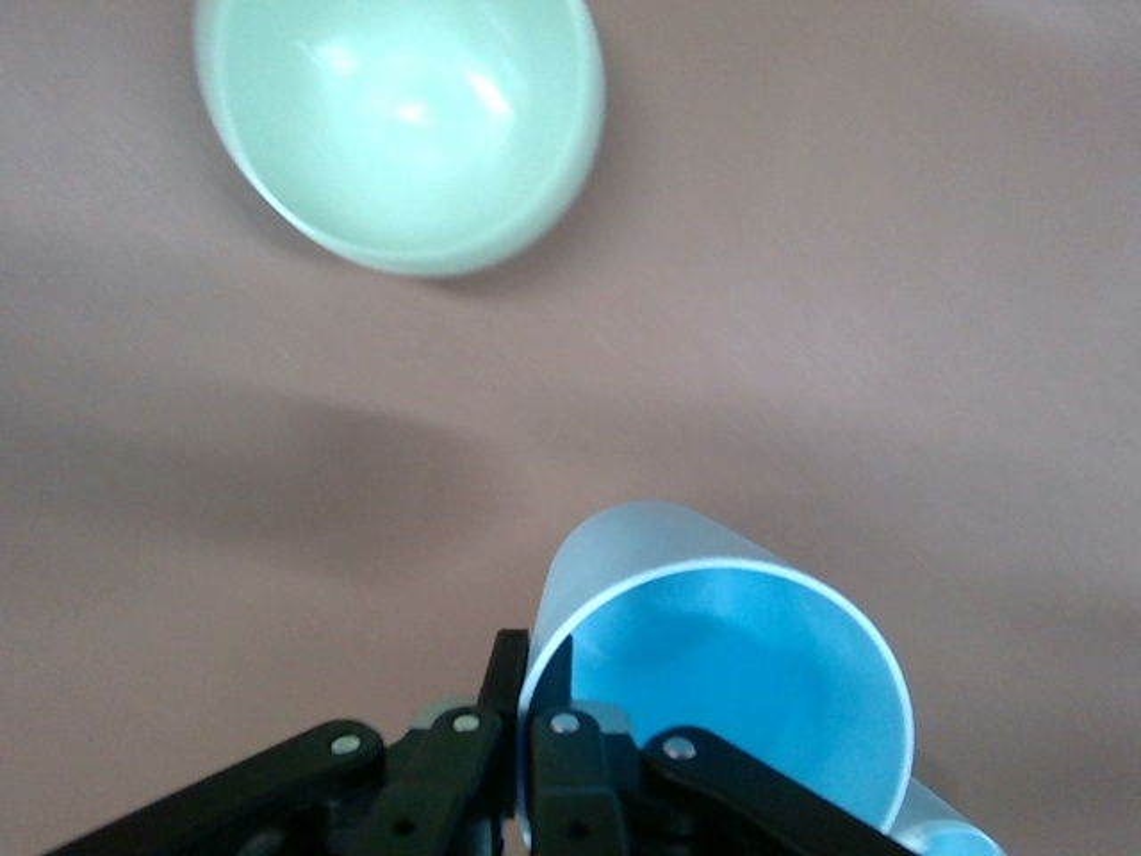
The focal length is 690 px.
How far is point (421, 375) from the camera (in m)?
0.32
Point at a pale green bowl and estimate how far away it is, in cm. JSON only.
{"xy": [421, 134], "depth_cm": 28.8}
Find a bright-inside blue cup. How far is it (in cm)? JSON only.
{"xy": [696, 628], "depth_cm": 20.8}
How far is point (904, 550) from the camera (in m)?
0.37
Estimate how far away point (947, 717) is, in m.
0.40
